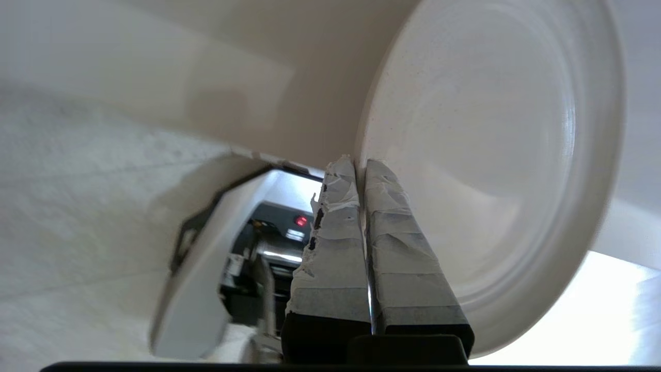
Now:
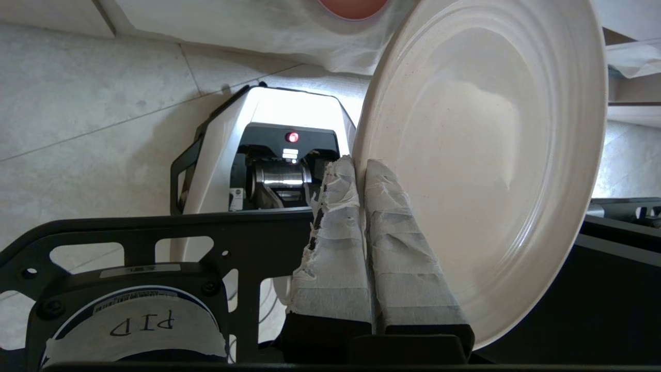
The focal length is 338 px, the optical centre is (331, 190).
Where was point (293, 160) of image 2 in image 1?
[297, 241]
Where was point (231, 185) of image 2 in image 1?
[232, 251]
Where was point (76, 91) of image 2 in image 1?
[125, 133]
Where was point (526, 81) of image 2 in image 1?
out of view
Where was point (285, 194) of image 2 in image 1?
[280, 270]
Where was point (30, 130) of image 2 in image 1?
[77, 158]
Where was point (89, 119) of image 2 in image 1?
[129, 158]
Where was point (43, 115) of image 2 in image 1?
[91, 148]
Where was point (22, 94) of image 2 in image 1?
[81, 128]
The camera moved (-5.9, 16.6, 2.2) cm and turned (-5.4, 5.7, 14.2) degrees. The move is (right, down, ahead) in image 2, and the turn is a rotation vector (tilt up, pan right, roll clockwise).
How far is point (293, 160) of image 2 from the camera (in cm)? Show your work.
In image 1: (297, 241)
Lens distortion: small
Corrected for the turn = (297, 241) rotated by (5.4, -5.7, -14.2) degrees = (273, 220)
Parallax in y = 220 - 160 = 60 px
Pixels from centre = 220 - 190 = 30 px
Depth = (focal length * move down - pixels from centre * move ahead) / parallax = (338 * 16.6 - 30 * 2.2) / 60 = (5610.8 - 66) / 60 = 5544.8 / 60 = 92.4 cm
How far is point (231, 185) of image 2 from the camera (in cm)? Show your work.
In image 1: (232, 251)
Lens distortion: small
Corrected for the turn = (232, 251) rotated by (5.4, -5.7, -14.2) degrees = (211, 247)
Parallax in y = 247 - 185 = 62 px
Pixels from centre = 247 - 190 = 57 px
Depth = (focal length * move down - pixels from centre * move ahead) / parallax = (338 * 16.6 - 57 * 2.2) / 62 = (5610.8 - 125.4) / 62 = 5485.4 / 62 = 88.5 cm
